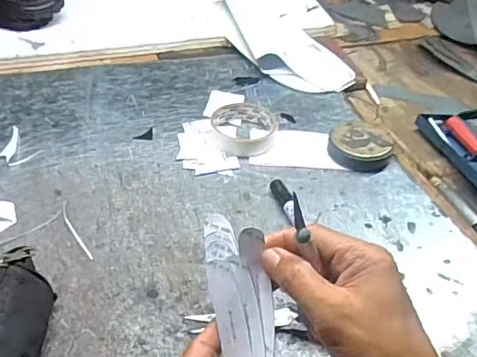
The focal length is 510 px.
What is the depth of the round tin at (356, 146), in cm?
62.2
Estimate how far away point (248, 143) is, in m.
0.631
